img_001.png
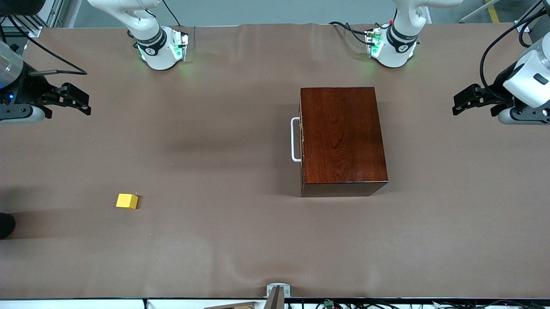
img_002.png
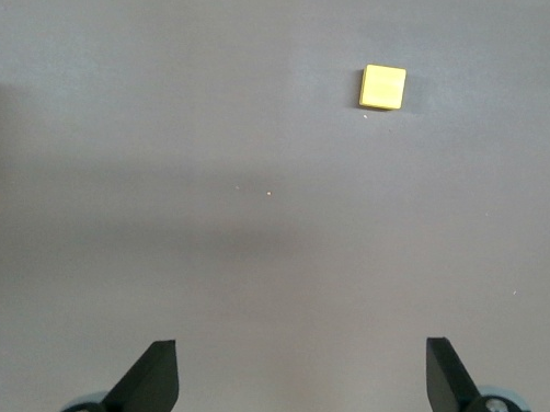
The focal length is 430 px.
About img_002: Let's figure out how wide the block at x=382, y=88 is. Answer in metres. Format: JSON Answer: {"result_m": 0.057}
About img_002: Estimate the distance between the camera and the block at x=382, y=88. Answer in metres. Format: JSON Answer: {"result_m": 0.536}
